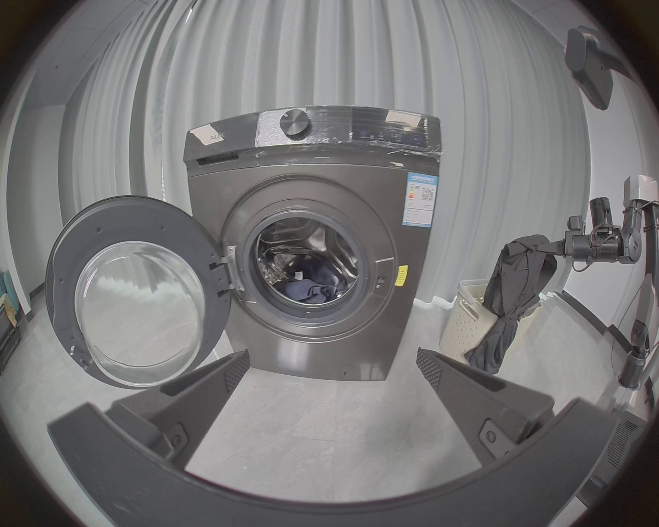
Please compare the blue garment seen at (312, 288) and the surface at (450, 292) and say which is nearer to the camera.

the blue garment seen at (312, 288)

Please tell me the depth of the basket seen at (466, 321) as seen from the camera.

56.5 cm

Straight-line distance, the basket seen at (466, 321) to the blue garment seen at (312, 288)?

60.5 cm

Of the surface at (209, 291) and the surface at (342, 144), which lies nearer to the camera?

the surface at (342, 144)

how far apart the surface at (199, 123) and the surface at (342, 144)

101.5 cm

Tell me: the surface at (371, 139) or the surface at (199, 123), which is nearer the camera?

the surface at (371, 139)

